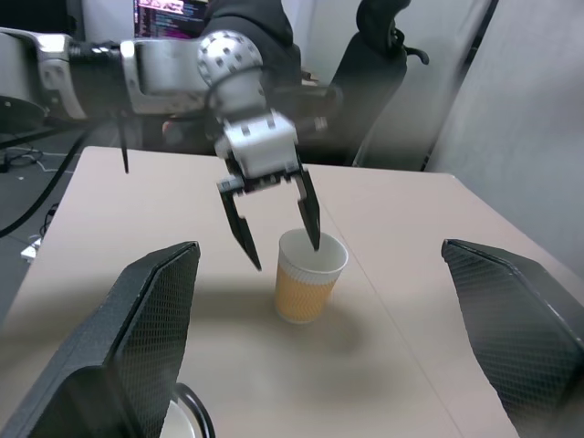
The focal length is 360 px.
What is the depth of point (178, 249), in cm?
8.9
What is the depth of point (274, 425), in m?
0.30
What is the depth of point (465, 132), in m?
1.09
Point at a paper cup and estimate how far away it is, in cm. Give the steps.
Location: (308, 273)
Endpoints: (277, 275), (336, 279)
Size in the image = √((336 − 277)² + (279 − 275)²) = 59 px
True size ≈ 6.2 cm
Depth = focal length × true size ÷ size in the image = 360 × 6.2 ÷ 59 = 37.8 cm
